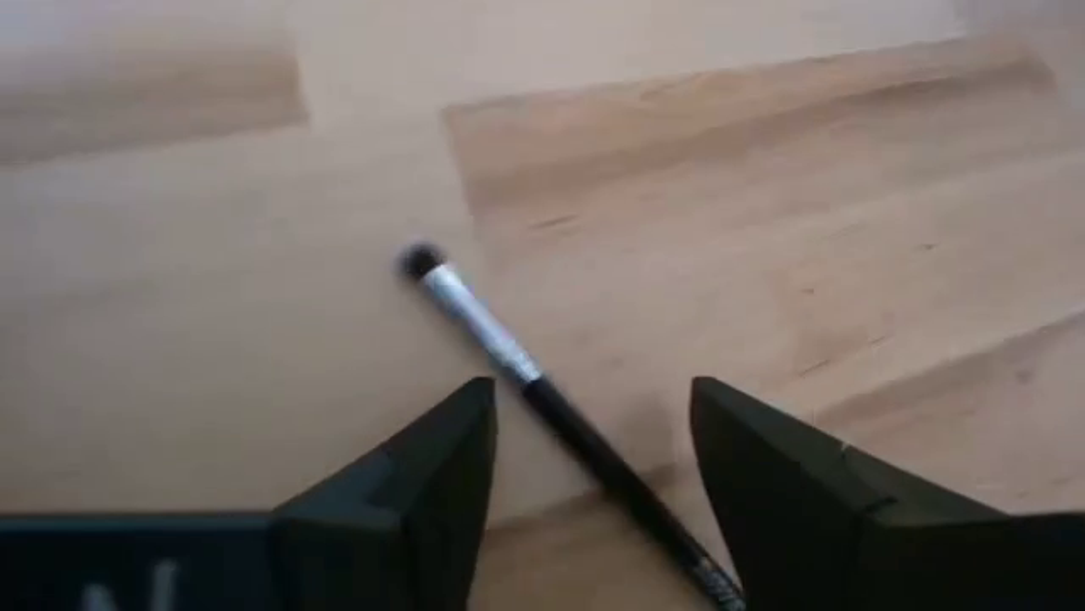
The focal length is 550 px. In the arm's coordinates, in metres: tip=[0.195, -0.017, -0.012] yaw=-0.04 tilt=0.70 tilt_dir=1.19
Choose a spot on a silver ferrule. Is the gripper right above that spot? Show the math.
Silver ferrule: at (443, 282)
Where the gripper would land: (586, 410)
Offset right in the picture ≈ -0.031 m
Offset up in the picture ≈ 0.026 m
Picture right, in the arm's axes = (cos(yaw), sin(yaw)) = (cos(-0.04), sin(-0.04)) = (0.999, -0.040)
Picture up, in the arm's axes = (-sin(yaw), cos(yaw)) = (0.040, 0.999)
Move = offset right × picture right + offset up × picture up = -0.031 × (0.999, -0.040) + 0.026 × (0.040, 0.999) = (-0.030, 0.027) m
Target = tip + move = (0.195, -0.017) + (-0.030, 0.027) = (0.165, 0.010) m
Length of the move = √((-0.030)² + 0.027²) = 0.040 m
Lined up (within 0.02 m)? 0.040 ≥ 0.02, so no
